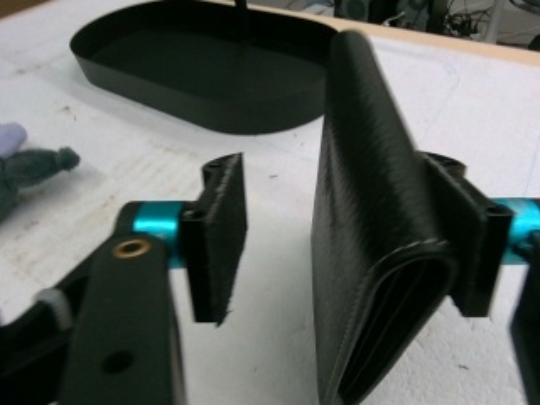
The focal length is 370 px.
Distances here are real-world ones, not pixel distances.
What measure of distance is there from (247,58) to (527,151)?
268 millimetres

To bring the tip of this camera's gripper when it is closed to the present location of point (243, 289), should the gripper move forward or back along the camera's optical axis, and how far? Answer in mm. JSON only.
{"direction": "forward", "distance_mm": 81}

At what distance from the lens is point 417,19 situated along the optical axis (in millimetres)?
1462

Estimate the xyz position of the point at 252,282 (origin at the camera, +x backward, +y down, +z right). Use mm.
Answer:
(-194, 42, -9)

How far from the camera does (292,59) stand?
36.2 cm

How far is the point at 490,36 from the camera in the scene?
1473 mm

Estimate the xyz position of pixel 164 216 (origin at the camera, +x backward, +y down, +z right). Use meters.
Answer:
(-0.089, 0.003, -0.025)

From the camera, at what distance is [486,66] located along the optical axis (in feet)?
1.03

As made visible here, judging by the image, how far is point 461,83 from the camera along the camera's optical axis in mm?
299

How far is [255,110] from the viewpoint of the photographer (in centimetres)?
26.7

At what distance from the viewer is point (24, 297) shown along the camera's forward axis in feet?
0.68

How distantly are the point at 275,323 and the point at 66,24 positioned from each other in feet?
1.73

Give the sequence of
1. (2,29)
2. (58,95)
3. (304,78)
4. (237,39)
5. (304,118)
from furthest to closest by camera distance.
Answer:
(2,29), (237,39), (58,95), (304,78), (304,118)

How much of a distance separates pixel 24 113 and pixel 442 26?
180.3cm

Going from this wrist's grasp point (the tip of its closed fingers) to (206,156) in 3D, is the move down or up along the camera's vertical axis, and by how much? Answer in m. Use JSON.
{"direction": "up", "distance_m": 0.040}

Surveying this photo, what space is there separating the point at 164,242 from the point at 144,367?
0.104 feet

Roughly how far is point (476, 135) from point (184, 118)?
8.89 inches

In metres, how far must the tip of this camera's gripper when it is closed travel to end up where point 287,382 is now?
0.09

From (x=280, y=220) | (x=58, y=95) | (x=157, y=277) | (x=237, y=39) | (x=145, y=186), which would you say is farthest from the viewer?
(x=237, y=39)

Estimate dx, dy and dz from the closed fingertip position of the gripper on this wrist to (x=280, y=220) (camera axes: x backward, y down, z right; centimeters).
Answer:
(-11.0, 0.4, -1.1)

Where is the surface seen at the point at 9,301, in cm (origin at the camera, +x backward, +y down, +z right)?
(-20.8, 5.3, -14.0)

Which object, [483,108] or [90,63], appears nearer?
[483,108]

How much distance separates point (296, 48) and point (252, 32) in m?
0.06

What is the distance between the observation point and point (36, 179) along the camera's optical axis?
0.804ft

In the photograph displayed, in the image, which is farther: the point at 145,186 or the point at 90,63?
the point at 90,63

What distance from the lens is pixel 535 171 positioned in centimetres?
22.1

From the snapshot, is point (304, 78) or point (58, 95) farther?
point (58, 95)
